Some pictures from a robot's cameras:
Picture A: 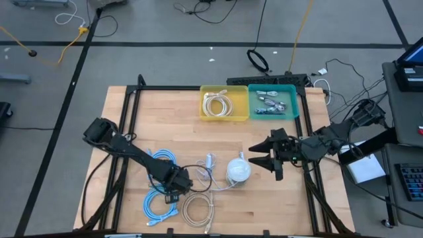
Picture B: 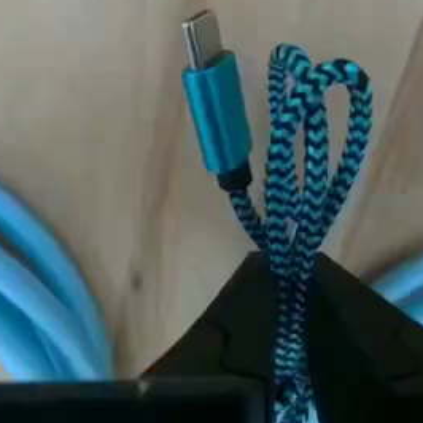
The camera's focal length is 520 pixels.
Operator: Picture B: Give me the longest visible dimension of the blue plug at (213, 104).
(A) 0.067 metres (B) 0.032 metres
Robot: B
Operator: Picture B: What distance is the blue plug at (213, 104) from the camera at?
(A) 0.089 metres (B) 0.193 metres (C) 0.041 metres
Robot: A
